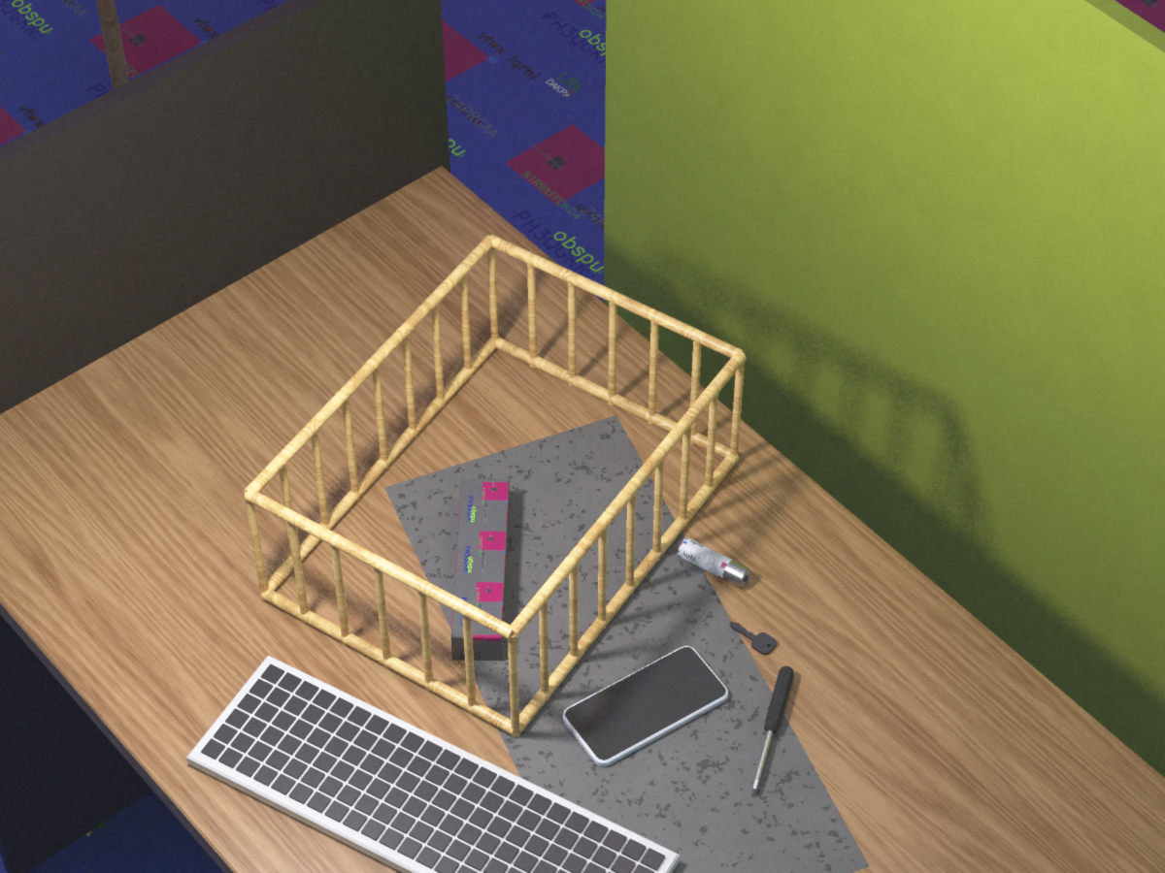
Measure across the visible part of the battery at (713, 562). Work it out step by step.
Actual size ≈ 7.2 cm
Edge pixels: (681, 546), (747, 579)
Apparent size = sqrt((747 - 681)^2 + (579 - 546)^2) = 74 px
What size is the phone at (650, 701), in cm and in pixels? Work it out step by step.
Actual size ≈ 14.3 cm
Edge pixels: (579, 741), (710, 669)
Apparent size = sqrt((710 - 579)^2 + (741 - 669)^2) = 149 px
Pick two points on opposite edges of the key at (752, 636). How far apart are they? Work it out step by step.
Actual size ≈ 4.8 cm
Edge pixels: (731, 622), (772, 649)
Apparent size = sqrt((772 - 731)^2 + (649 - 622)^2) = 49 px
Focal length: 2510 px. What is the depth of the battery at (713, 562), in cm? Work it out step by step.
Distance = focal length * actual size / apparent size = 2510 * 7.2 / 74 = 244.2 cm
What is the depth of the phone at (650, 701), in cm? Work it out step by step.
Distance = focal length * actual size / apparent size = 2510 * 14.3 / 149 = 240.9 cm
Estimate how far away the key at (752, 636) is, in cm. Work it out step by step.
Distance = focal length * actual size / apparent size = 2510 * 4.8 / 49 = 245.9 cm
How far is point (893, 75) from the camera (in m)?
2.48
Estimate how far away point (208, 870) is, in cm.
307.0
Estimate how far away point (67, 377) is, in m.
2.57
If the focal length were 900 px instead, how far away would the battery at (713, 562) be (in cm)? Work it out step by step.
Distance = focal length * actual size / apparent size = 900 * 7.2 / 74 = 87.6 cm
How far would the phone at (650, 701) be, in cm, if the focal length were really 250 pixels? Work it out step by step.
Distance = focal length * actual size / apparent size = 250 * 14.3 / 149 = 24.0 cm
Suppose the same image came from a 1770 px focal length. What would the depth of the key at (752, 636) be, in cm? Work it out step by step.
Distance = focal length * actual size / apparent size = 1770 * 4.8 / 49 = 173.4 cm
